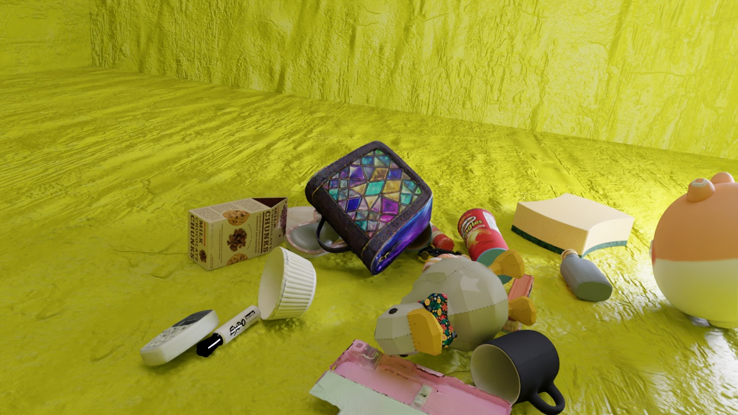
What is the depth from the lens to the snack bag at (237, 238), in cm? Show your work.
Opposite edges: (188, 242), (286, 223)
Real size across the view: about 19.4 cm
Size in pixels = sqrt((286 - 188)^2 + (242 - 223)^2) = 100 px
Focal length: about 530 px
Depth = focal length * real size / size in pixels = 530 * 19.4 / 100 = 102.8 cm
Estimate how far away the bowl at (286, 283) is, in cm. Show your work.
Opposite edges: (280, 246), (280, 319)
Real size across the view: about 11.4 cm
Size in pixels = 319 - 246 = 73 px
Depth = focal length * real size / size in pixels = 530 * 11.4 / 73 = 82.8 cm
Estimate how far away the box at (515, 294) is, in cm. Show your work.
Opposite edges: (524, 274), (515, 331)
Real size across the view: about 10.2 cm
Size in pixels = sqrt((524 - 515)^2 + (331 - 274)^2) = 58 px
Depth = focal length * real size / size in pixels = 530 * 10.2 / 58 = 93.2 cm
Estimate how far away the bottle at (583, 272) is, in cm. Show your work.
Opposite edges: (562, 253), (604, 300)
Real size across the view: about 13.1 cm
Size in pixels = sqrt((604 - 562)^2 + (300 - 253)^2) = 63 px
Depth = focal length * real size / size in pixels = 530 * 13.1 / 63 = 110.2 cm
